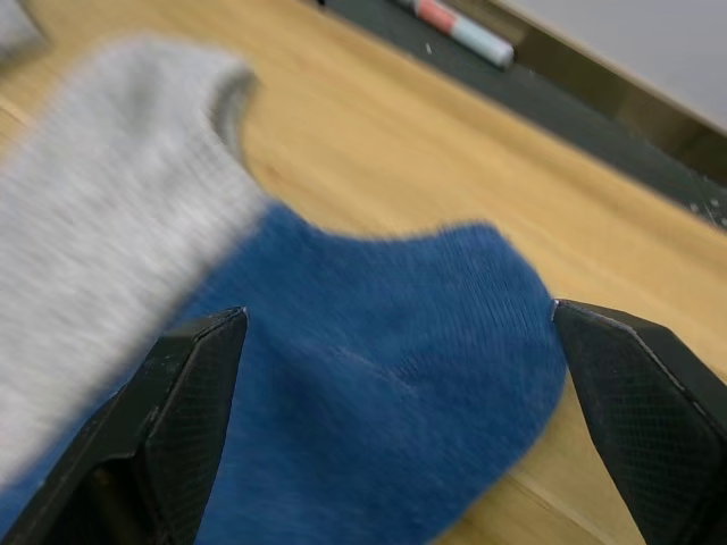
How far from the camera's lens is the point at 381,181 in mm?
169

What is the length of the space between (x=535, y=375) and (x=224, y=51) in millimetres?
172

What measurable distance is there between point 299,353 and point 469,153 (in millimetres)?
108

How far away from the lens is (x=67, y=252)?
0.135 m

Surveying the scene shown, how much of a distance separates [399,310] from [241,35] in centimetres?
14.5

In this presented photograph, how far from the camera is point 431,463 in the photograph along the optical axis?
10.6 centimetres

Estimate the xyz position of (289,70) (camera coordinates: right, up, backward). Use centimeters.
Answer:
(-3.2, 8.4, -18.7)

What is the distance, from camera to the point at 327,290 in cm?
13.0

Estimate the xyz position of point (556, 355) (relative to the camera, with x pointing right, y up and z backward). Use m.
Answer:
(0.050, -0.022, -0.114)

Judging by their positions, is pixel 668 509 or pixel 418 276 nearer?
pixel 668 509

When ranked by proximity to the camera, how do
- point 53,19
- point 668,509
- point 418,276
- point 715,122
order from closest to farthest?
point 668,509 < point 418,276 < point 53,19 < point 715,122

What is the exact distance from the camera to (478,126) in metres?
0.182

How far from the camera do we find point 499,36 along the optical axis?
3.145 feet

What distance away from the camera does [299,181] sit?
165 millimetres

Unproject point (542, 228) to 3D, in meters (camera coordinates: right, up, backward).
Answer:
(0.066, 0.015, -0.165)

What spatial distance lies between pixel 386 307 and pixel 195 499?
0.068 m

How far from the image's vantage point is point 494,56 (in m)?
0.953

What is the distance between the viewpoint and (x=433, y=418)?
0.359 feet

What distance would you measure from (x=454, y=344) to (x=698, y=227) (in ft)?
0.409

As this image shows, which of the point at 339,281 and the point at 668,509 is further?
the point at 339,281

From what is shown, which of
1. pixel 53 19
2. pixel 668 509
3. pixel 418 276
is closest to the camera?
pixel 668 509

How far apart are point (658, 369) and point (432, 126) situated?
0.448 feet

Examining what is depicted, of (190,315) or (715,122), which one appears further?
(715,122)
